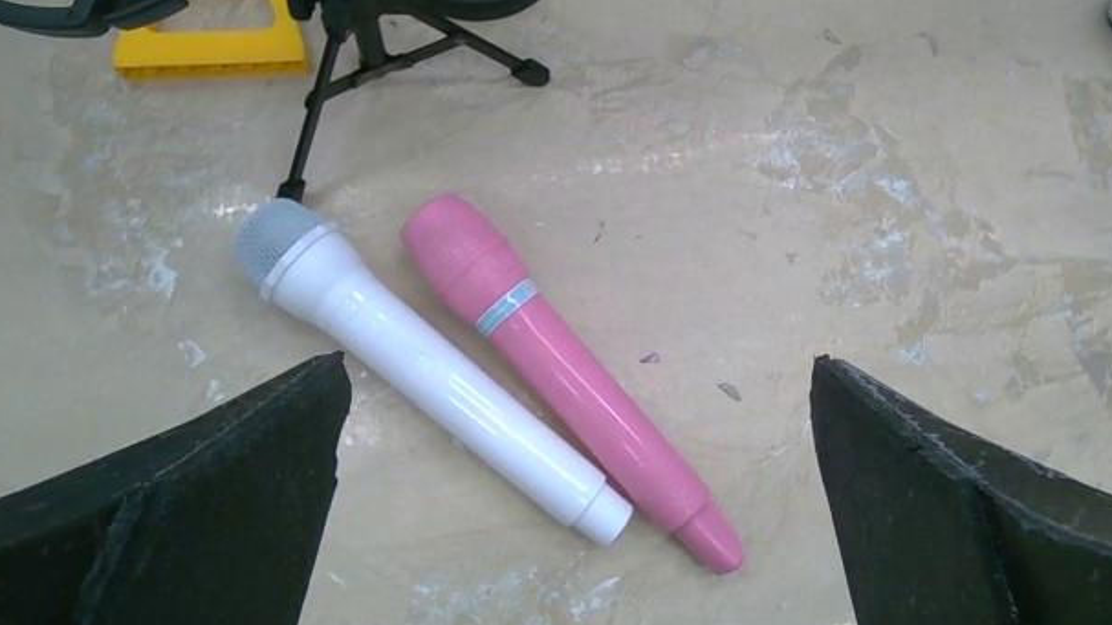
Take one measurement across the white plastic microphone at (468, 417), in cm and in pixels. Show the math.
True span ≈ 22.9 cm
Edges: (249, 216), (605, 543)
Span in the image = √((605 − 249)² + (543 − 216)²) = 483 px
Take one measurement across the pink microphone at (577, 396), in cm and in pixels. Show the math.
True span ≈ 23.2 cm
Edges: (423, 206), (721, 573)
Span in the image = √((721 − 423)² + (573 − 206)²) = 473 px
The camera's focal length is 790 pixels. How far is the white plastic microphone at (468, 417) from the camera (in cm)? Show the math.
Distance from the camera = focal length × true span ÷ span in the image = 790 × 22.9 ÷ 483 = 37.5 cm
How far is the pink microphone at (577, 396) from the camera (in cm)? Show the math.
Distance from the camera = focal length × true span ÷ span in the image = 790 × 23.2 ÷ 473 = 38.7 cm
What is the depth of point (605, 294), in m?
0.434
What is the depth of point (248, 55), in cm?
42.0
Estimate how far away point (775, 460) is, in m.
0.425
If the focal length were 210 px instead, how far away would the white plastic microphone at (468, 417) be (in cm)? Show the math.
Distance from the camera = focal length × true span ÷ span in the image = 210 × 22.9 ÷ 483 = 10.0 cm
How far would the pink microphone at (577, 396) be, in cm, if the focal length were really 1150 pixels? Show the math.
Distance from the camera = focal length × true span ÷ span in the image = 1150 × 23.2 ÷ 473 = 56.4 cm
